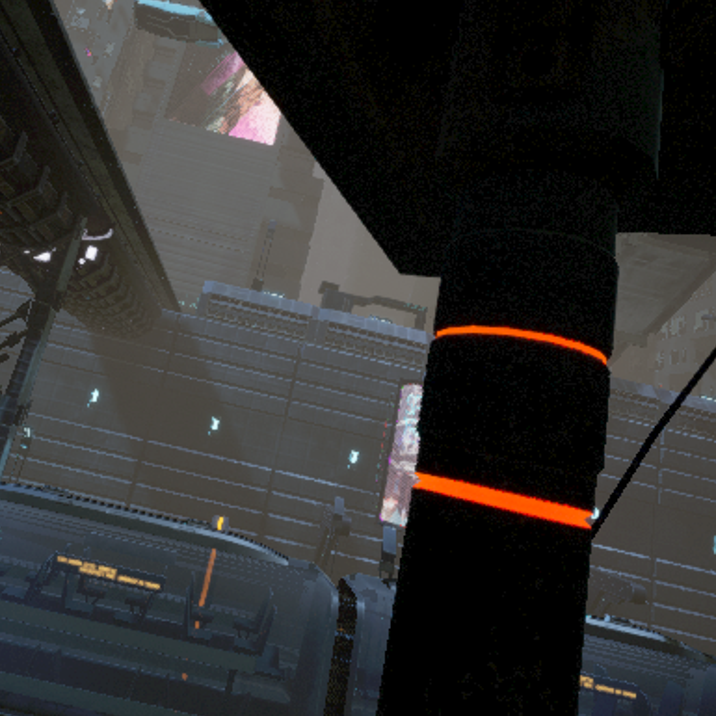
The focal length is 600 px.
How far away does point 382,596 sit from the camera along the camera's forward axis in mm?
28281

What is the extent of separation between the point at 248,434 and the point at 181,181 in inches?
826

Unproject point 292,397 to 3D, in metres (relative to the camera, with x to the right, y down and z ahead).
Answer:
(-3.20, 1.73, 28.30)

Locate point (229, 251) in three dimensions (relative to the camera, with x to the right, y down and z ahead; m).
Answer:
(-8.93, -7.35, 39.62)

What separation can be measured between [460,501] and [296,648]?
2542cm

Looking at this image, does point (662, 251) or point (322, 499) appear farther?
point (662, 251)

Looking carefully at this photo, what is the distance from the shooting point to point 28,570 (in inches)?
463

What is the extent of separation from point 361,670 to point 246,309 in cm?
1919

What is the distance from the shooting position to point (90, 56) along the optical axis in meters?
40.6

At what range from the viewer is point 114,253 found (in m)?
17.0

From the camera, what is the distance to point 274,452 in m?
28.0

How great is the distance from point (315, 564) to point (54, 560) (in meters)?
18.5

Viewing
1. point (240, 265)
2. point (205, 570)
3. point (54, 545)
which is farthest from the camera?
point (240, 265)

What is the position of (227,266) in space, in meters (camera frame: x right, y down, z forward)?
(-9.01, -6.28, 39.47)

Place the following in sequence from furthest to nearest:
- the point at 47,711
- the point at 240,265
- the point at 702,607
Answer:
1. the point at 240,265
2. the point at 702,607
3. the point at 47,711

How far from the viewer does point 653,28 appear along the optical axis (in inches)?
39.2

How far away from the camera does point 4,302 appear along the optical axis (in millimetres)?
25955

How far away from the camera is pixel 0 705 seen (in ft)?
32.6

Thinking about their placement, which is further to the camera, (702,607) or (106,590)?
(702,607)

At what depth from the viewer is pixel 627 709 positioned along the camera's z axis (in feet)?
45.8

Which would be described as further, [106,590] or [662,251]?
[662,251]

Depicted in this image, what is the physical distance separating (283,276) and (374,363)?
1704 centimetres

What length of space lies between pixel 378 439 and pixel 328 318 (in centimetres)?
624
